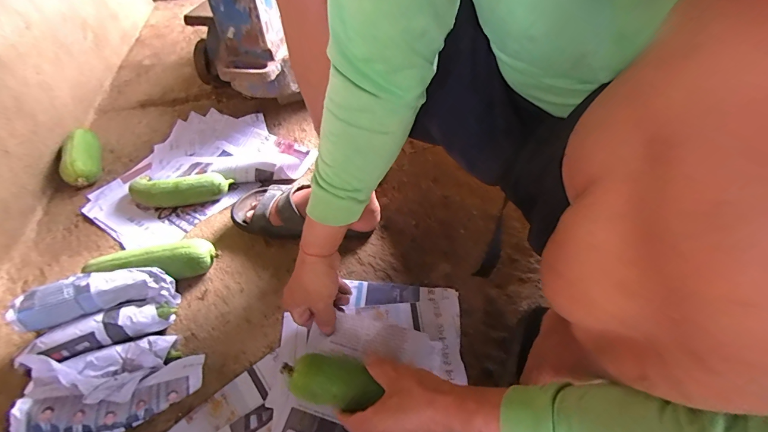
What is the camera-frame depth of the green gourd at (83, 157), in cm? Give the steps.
Edges: (80, 128), (80, 187)
Physical size across the view ≈ 13.7 cm
Size in pixels = 187 − 128 = 59 px
Focal length ≈ 340 px
Depth = focal length × physical size / size in pixels = 340 × 13.7 / 59 = 78.9 cm
